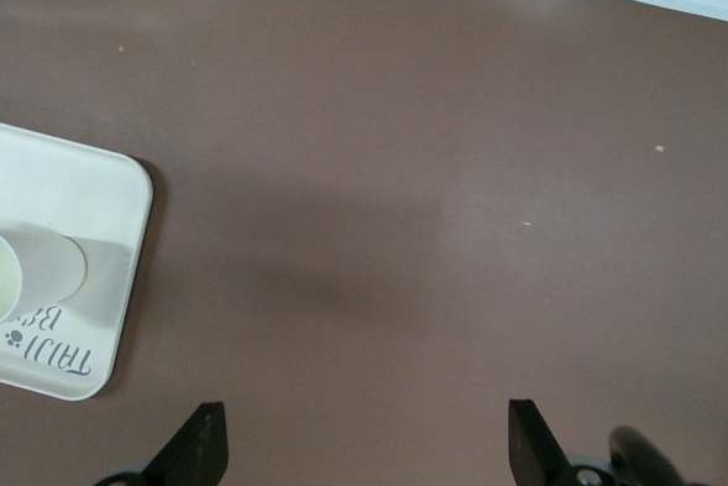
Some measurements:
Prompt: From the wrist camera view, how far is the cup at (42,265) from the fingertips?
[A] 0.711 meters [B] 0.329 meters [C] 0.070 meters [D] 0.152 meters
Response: B

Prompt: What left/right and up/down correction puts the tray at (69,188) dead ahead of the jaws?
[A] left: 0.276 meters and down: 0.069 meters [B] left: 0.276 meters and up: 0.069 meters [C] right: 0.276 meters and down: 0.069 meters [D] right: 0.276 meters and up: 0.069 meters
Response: B

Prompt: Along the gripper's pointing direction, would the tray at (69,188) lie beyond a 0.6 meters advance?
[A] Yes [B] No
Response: B

